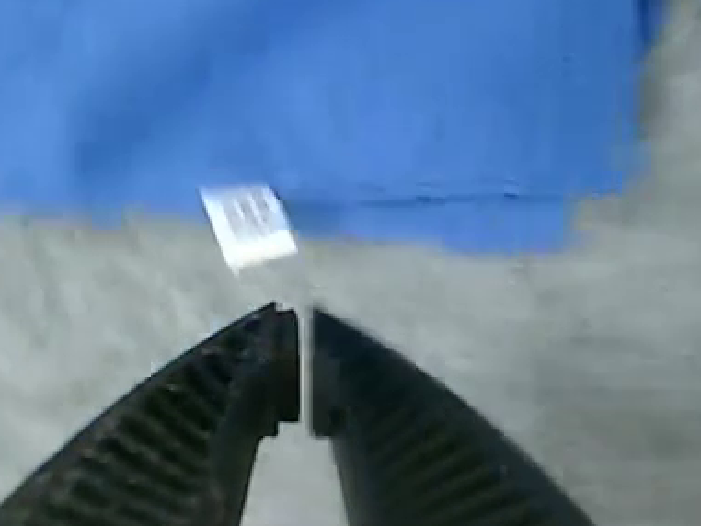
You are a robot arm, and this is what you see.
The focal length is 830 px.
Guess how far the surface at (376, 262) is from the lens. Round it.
20 centimetres
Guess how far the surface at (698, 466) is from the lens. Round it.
22 centimetres
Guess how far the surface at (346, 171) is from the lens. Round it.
19 centimetres
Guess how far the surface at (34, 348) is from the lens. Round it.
22 centimetres
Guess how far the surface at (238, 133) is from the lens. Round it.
19 centimetres
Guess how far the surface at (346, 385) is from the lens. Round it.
12 centimetres
